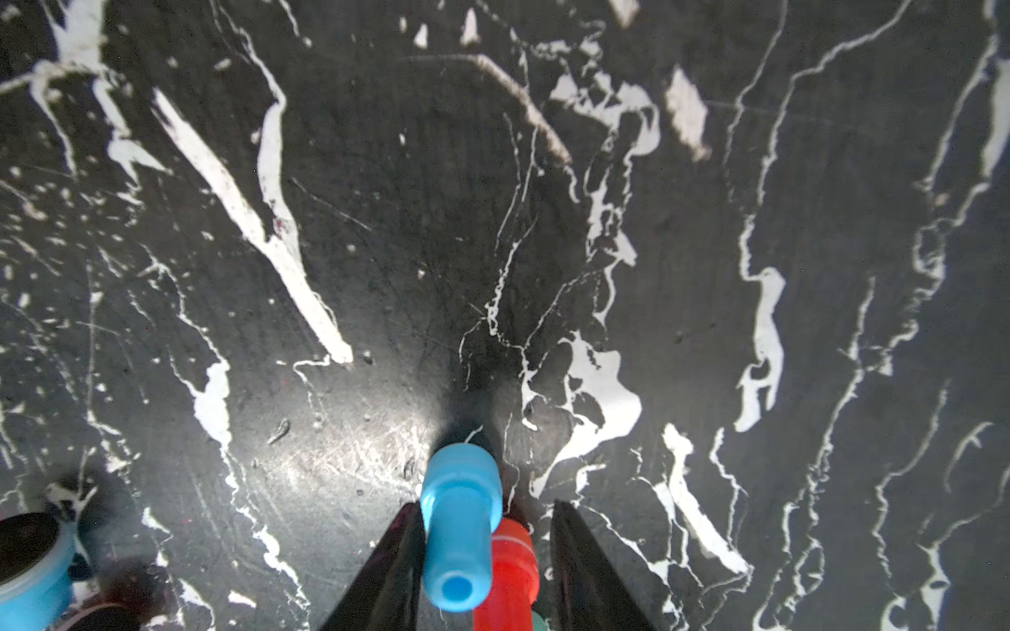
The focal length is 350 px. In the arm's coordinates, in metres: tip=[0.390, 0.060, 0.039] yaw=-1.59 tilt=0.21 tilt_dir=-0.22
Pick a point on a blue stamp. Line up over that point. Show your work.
Blue stamp: at (461, 524)
Where the gripper would land: (492, 521)
Offset right in the picture ≈ -0.009 m
Offset up in the picture ≈ 0.001 m
Picture right, in the arm's axes = (cos(yaw), sin(yaw)) = (cos(-1.59), sin(-1.59)) = (-0.019, -1.000)
Picture up, in the arm's axes = (-sin(yaw), cos(yaw)) = (1.000, -0.019)
Move = offset right × picture right + offset up × picture up = -0.009 × (-0.019, -1.000) + 0.001 × (1.000, -0.019) = (0.001, 0.009) m
Target = tip + move = (0.390, 0.060) + (0.001, 0.009) = (0.391, 0.069) m
Distance to move = √(0.001² + 0.009²) = 0.009 m
Lined up already (within 0.02 m)? 0.009 < 0.02, so yes
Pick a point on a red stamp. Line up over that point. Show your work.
Red stamp: at (511, 568)
Where the gripper would land: (492, 521)
Offset right in the picture ≈ 0.007 m
Offset up in the picture ≈ -0.028 m
Picture right, in the arm's axes = (cos(yaw), sin(yaw)) = (cos(-1.59), sin(-1.59)) = (-0.019, -1.000)
Picture up, in the arm's axes = (-sin(yaw), cos(yaw)) = (1.000, -0.019)
Move = offset right × picture right + offset up × picture up = 0.007 × (-0.019, -1.000) + (-0.028) × (1.000, -0.019) = (-0.028, -0.006) m
Target = tip + move = (0.390, 0.060) + (-0.028, -0.006) = (0.362, 0.054) m
Distance to move = √((-0.028)² + (-0.006)²) = 0.029 m
Lined up already (within 0.02 m)? 0.029 ≥ 0.02, so no
